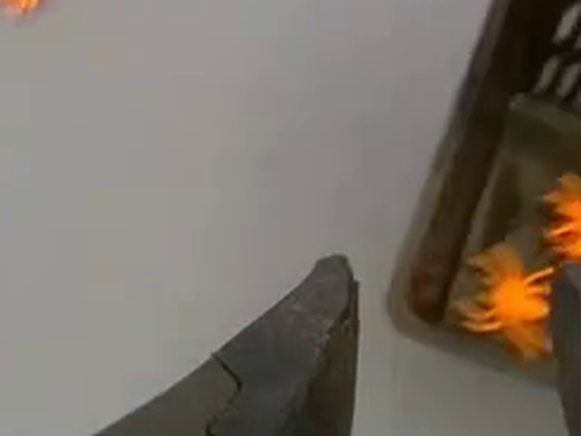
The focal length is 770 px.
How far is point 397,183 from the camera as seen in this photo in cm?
24.8

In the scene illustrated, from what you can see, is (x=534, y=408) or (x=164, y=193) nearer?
(x=534, y=408)

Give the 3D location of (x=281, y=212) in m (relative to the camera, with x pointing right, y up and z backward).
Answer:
(-0.002, 0.002, -0.247)

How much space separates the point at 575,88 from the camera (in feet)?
0.781

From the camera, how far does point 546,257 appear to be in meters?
0.230

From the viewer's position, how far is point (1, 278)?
246mm

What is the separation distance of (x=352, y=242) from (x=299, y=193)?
0.078ft

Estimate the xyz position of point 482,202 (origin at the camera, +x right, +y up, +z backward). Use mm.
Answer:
(61, 5, -237)

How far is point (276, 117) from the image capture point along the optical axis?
0.258 m

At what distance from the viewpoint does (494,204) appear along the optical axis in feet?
0.780

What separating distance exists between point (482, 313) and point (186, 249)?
3.66 inches

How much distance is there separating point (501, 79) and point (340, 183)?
2.40 inches

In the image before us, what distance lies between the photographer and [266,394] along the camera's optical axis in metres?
0.069

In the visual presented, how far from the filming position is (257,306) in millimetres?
238

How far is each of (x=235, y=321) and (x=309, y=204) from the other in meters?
0.043

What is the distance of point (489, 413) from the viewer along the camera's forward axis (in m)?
0.222

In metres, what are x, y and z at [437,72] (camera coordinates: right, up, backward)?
(0.051, 0.051, -0.260)

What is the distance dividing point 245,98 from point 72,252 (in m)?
0.075

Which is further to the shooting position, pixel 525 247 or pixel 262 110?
pixel 262 110

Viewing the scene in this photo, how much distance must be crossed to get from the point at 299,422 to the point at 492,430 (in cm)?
16.5
